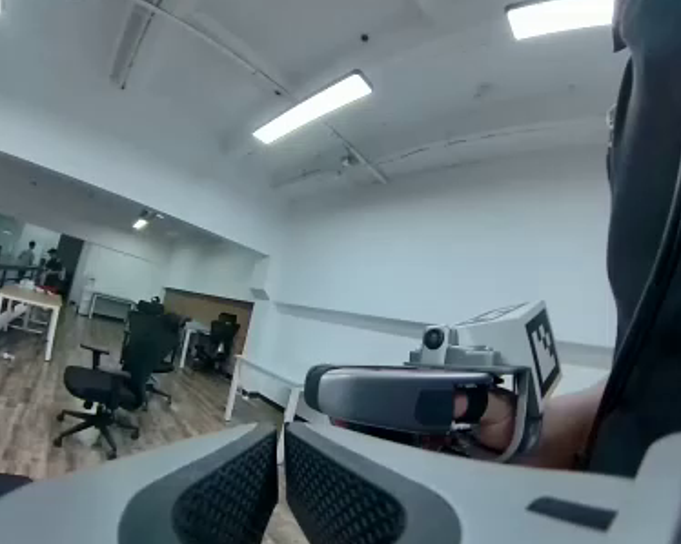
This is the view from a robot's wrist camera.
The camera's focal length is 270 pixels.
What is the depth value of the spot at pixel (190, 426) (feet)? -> 6.9
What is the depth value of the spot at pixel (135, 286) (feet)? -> 15.3
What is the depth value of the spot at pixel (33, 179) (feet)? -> 10.2
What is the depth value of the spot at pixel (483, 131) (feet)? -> 7.4
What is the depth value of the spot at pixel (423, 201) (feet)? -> 9.4
